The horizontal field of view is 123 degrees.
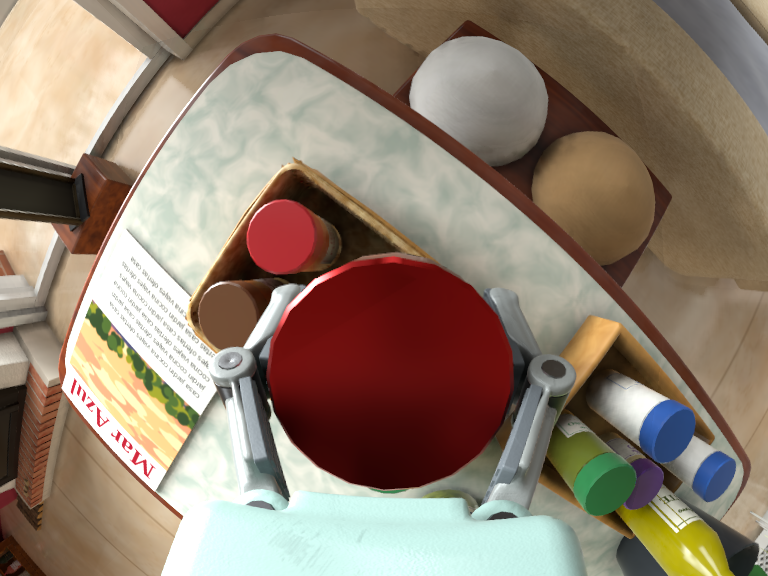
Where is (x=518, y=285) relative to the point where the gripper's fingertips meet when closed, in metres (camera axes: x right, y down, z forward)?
(0.126, -0.017, 0.192)

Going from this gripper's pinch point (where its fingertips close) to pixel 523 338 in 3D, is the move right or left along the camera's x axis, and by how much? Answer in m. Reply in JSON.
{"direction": "right", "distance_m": 0.040}

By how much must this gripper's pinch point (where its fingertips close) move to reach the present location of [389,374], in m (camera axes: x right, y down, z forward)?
(-0.002, 0.008, -0.046)

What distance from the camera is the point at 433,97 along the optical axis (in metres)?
0.533

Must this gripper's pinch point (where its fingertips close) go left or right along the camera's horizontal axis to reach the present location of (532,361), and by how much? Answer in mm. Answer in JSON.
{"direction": "right", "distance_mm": 40}

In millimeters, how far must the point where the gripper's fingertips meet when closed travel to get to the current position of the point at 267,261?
125

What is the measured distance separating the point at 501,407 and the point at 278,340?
6.2cm

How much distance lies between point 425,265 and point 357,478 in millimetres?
63

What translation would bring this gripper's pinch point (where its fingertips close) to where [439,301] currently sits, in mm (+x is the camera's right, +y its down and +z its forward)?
(10, -11, -48)

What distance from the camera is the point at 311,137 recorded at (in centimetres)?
32.8

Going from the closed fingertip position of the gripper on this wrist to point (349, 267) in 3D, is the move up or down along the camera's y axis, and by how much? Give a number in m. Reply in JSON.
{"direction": "up", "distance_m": 0.019}

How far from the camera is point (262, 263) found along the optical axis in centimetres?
22.6

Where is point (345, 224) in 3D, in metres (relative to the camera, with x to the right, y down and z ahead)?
(-0.036, -0.059, 0.327)

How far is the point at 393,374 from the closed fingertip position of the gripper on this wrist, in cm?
4.7

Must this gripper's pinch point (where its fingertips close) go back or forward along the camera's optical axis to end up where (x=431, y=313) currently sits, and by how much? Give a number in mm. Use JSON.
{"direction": "back", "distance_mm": 47}

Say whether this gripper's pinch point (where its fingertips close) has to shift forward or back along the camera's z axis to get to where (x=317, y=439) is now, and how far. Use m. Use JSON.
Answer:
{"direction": "back", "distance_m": 0.043}

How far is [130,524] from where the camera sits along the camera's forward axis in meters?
1.235

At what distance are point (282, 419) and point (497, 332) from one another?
2.48 inches

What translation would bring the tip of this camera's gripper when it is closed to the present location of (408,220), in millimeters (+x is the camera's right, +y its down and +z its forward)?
(19, -77, 193)

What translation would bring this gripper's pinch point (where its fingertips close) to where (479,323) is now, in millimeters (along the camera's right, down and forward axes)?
(20, -5, -48)
